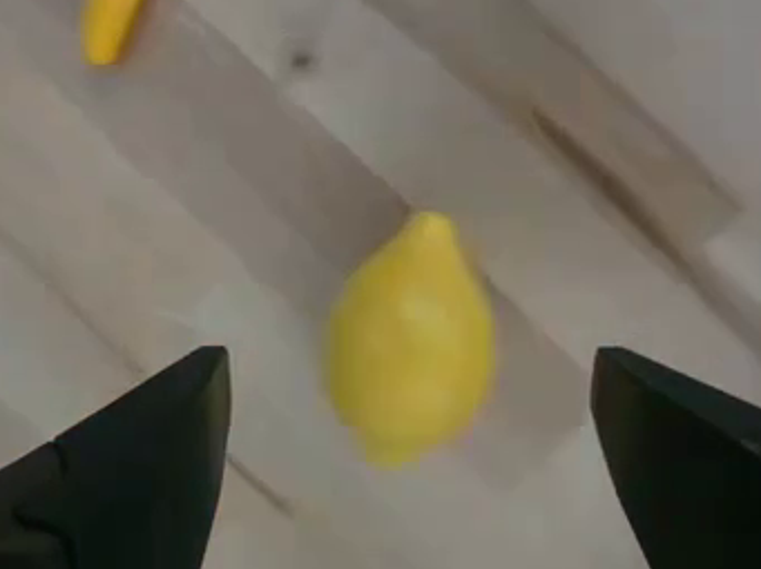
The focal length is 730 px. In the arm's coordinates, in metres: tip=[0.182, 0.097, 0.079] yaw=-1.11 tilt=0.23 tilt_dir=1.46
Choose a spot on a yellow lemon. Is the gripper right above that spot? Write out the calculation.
Yellow lemon: pixel (411, 340)
Where the gripper would land: (463, 262)
Gap right in the picture ≈ -0.011 m
Gap up in the picture ≈ -0.017 m
Picture right, in the arm's axes = (cos(yaw), sin(yaw)) = (cos(-1.11), sin(-1.11)) = (0.445, -0.896)
Picture up, in the arm's axes = (-sin(yaw), cos(yaw)) = (0.896, 0.445)
Move = gap right × picture right + gap up × picture up = -0.011 × (0.445, -0.896) + (-0.017) × (0.896, 0.445) = (-0.020, 0.002) m
Target = tip + move = (0.182, 0.097) + (-0.020, 0.002) = (0.162, 0.099) m
Distance to move = √((-0.020)² + 0.002²) = 0.02010 m
Lined up (within 0.02 m)? 0.02010 ≥ 0.02, so no
